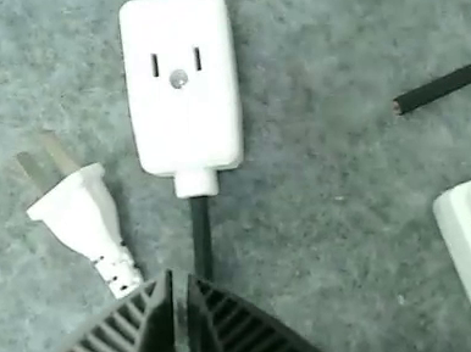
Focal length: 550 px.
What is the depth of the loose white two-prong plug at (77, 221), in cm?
15.1
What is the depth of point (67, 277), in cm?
15.5
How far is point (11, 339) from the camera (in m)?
0.154
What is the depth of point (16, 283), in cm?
15.6
